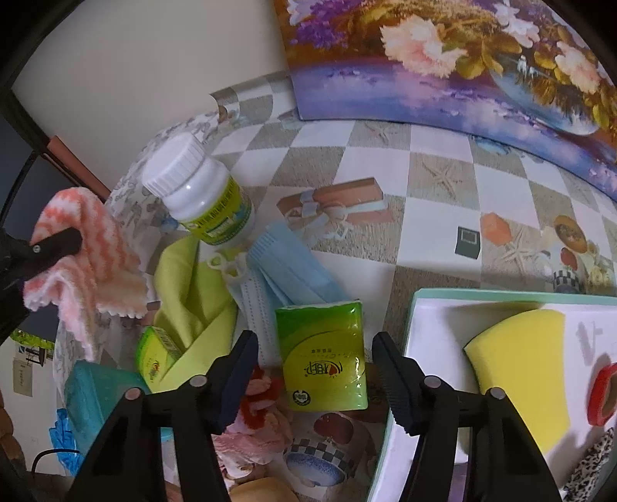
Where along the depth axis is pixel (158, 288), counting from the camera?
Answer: 17.7 centimeters
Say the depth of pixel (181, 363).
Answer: 14.7 centimeters
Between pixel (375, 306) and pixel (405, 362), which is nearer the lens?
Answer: pixel (405, 362)
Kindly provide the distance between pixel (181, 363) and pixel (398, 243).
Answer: 18.6 centimeters
